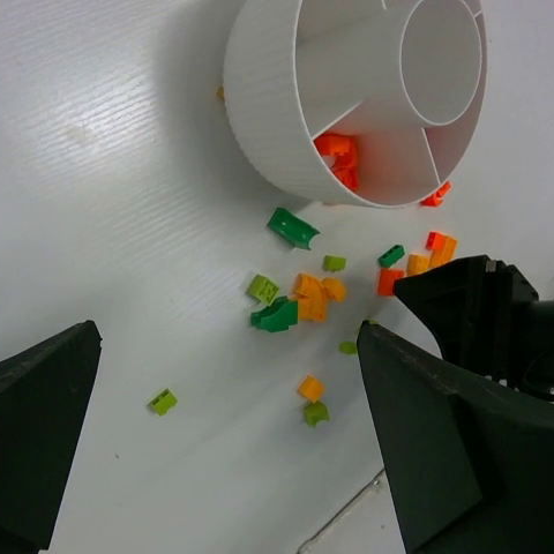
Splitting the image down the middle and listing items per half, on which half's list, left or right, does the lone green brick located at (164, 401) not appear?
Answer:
right
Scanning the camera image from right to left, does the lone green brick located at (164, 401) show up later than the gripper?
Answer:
yes
